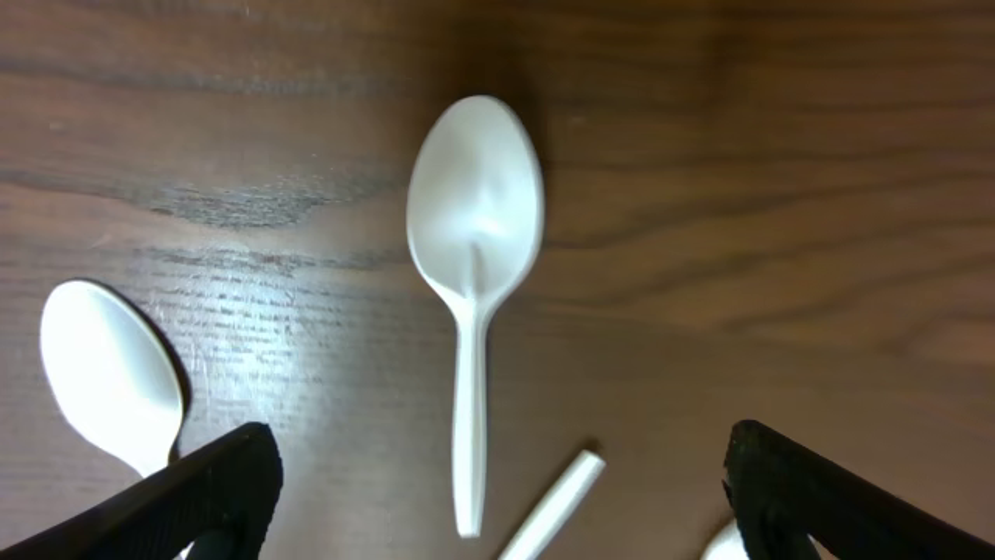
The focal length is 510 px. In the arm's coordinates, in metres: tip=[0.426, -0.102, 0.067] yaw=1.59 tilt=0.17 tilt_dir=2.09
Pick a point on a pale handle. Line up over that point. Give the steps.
Pale handle: pixel (471, 347)
Spot straight below the gripper: (462, 318)
Error right in the picture ≈ 0.003 m
Error up in the picture ≈ -0.013 m
Picture right, in the arm's axes = (cos(yaw), sin(yaw)) = (cos(1.59), sin(1.59)) = (-0.019, 1.000)
Picture up, in the arm's axes = (-sin(yaw), cos(yaw)) = (-1.000, -0.019)
Move = error right × picture right + error up × picture up = 0.003 × (-0.019, 1.000) + (-0.013) × (-1.000, -0.019) = (0.013, 0.003) m
Target = tip + move = (0.426, -0.102) + (0.013, 0.003) = (0.439, -0.099) m
Distance to move = √(0.013² + 0.003²) = 0.013 m
Already lined up (within 0.02 m)? 0.013 < 0.02, so yes
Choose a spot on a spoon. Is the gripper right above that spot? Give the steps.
Spoon: pixel (474, 195)
Spot straight below the gripper: (462, 318)
Error right in the picture ≈ 0.004 m
Error up in the picture ≈ 0.039 m
Picture right, in the arm's axes = (cos(yaw), sin(yaw)) = (cos(1.59), sin(1.59)) = (-0.019, 1.000)
Picture up, in the arm's axes = (-sin(yaw), cos(yaw)) = (-1.000, -0.019)
Move = error right × picture right + error up × picture up = 0.004 × (-0.019, 1.000) + 0.039 × (-1.000, -0.019) = (-0.039, 0.003) m
Target = tip + move = (0.426, -0.102) + (-0.039, 0.003) = (0.387, -0.099) m
Distance to move = √((-0.039)² + 0.003²) = 0.039 m
Lined up (within 0.02 m)? 0.039 ≥ 0.02, so no
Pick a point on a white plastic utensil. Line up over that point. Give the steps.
White plastic utensil: pixel (104, 358)
Spot straight below the gripper: (462, 318)
Error right in the picture ≈ -0.111 m
Error up in the picture ≈ -0.012 m
Picture right, in the arm's axes = (cos(yaw), sin(yaw)) = (cos(1.59), sin(1.59)) = (-0.019, 1.000)
Picture up, in the arm's axes = (-sin(yaw), cos(yaw)) = (-1.000, -0.019)
Move = error right × picture right + error up × picture up = -0.111 × (-0.019, 1.000) + (-0.012) × (-1.000, -0.019) = (0.014, -0.111) m
Target = tip + move = (0.426, -0.102) + (0.014, -0.111) = (0.440, -0.213) m
Distance to move = √(0.014² + (-0.111)²) = 0.112 m
Already lined up (within 0.02 m)? 0.112 ≥ 0.02, so no
